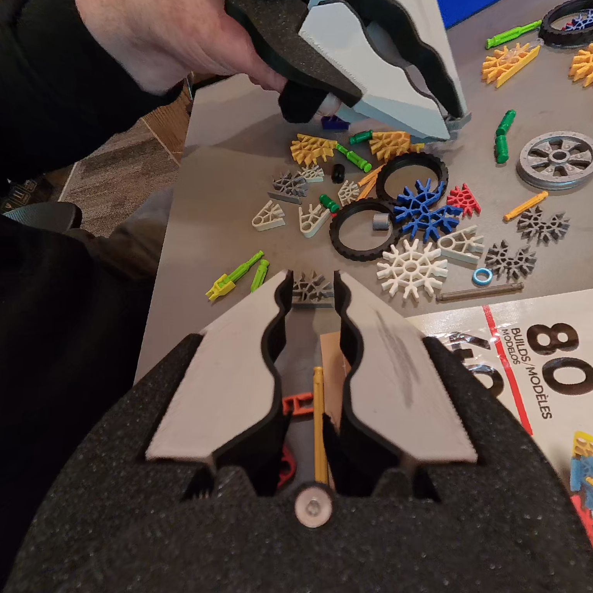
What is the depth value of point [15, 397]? ~0.185 meters
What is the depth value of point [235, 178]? ~0.266 meters
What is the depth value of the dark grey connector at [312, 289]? ~0.192 meters
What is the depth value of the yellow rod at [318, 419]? ~0.152 meters
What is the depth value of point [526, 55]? ~0.209 meters
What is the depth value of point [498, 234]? ~0.168 meters
